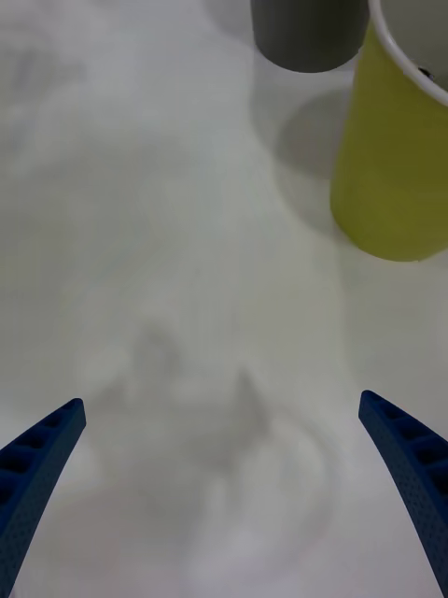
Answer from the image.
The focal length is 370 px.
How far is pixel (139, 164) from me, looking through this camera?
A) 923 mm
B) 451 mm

B

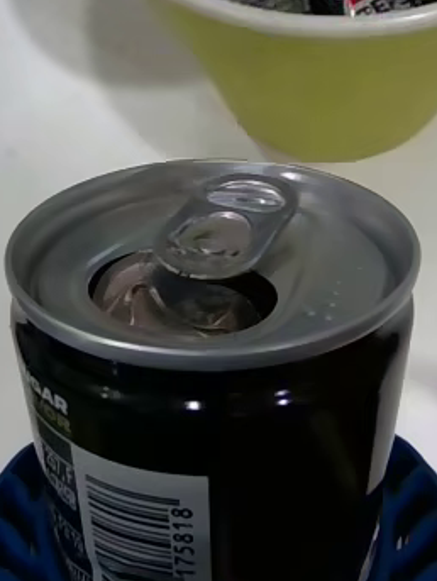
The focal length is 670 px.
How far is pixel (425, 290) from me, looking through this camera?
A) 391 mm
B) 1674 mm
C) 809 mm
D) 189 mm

A

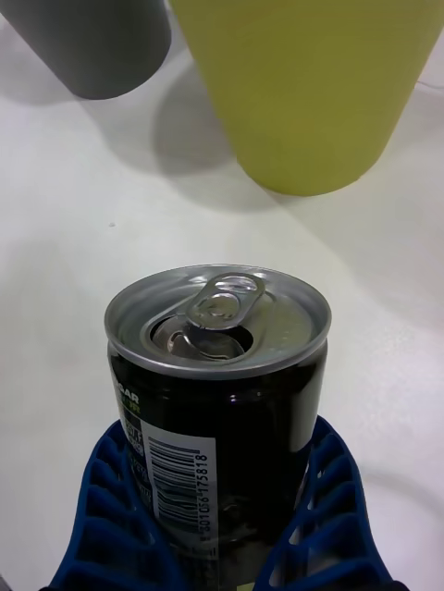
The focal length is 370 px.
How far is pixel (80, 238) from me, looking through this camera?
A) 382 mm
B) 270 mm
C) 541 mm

A

